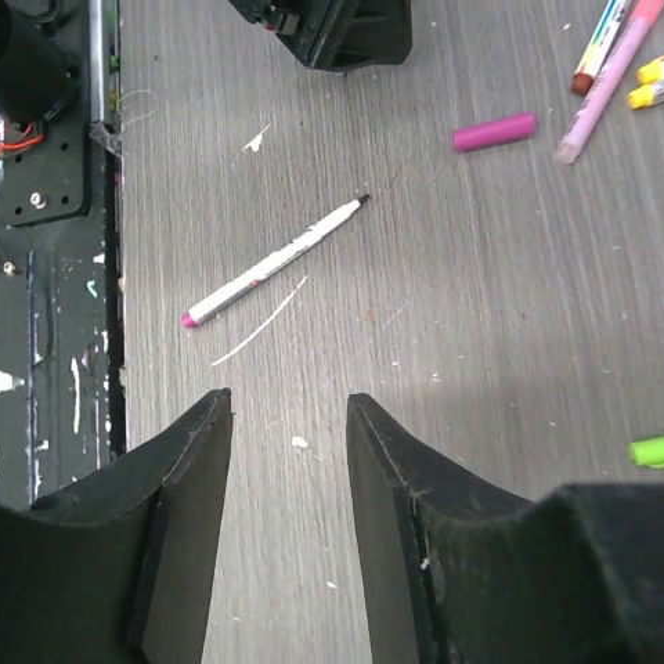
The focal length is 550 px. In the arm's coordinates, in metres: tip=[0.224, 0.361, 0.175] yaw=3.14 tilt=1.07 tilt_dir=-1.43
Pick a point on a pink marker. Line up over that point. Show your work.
Pink marker: pixel (594, 100)
Going straight down, the gripper lands at: (364, 419)
Error right in the image ≈ 0.126 m
Error up in the image ≈ 0.161 m
Image right, in the arm's axes = (cos(yaw), sin(yaw)) = (cos(3.14), sin(3.14)) = (-1.000, 0.002)
Image up, in the arm's axes = (-sin(yaw), cos(yaw)) = (-0.002, -1.000)
Move = error right × image right + error up × image up = 0.126 × (-1.000, 0.002) + 0.161 × (-0.002, -1.000) = (-0.126, -0.161) m
New position = tip + move = (0.224, 0.361) + (-0.126, -0.161) = (0.098, 0.200) m
Distance to move = √((-0.126)² + (-0.161)²) = 0.204 m
Lined up before moving (within 0.02 m)? 0.204 ≥ 0.02, so no
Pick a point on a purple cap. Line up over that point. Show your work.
Purple cap: pixel (516, 127)
Going straight down, the gripper lands at: (364, 419)
Error right in the image ≈ 0.088 m
Error up in the image ≈ 0.151 m
Image right, in the arm's axes = (cos(yaw), sin(yaw)) = (cos(3.14), sin(3.14)) = (-1.000, 0.002)
Image up, in the arm's axes = (-sin(yaw), cos(yaw)) = (-0.002, -1.000)
Move = error right × image right + error up × image up = 0.088 × (-1.000, 0.002) + 0.151 × (-0.002, -1.000) = (-0.088, -0.151) m
New position = tip + move = (0.224, 0.361) + (-0.088, -0.151) = (0.136, 0.210) m
Distance to move = √((-0.088)² + (-0.151)²) = 0.175 m
Lined up before moving (within 0.02 m)? 0.175 ≥ 0.02, so no
